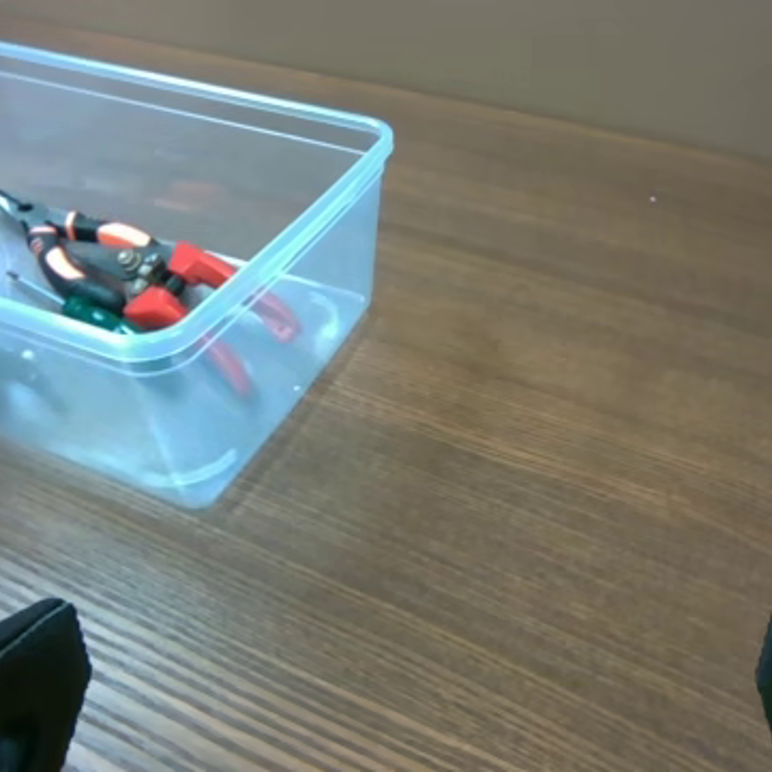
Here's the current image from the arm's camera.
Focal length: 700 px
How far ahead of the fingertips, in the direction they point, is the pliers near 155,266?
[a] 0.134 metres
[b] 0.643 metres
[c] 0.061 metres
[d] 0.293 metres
d
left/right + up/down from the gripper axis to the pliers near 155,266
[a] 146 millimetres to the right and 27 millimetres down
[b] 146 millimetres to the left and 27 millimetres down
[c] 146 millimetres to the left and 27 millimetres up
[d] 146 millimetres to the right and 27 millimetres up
b
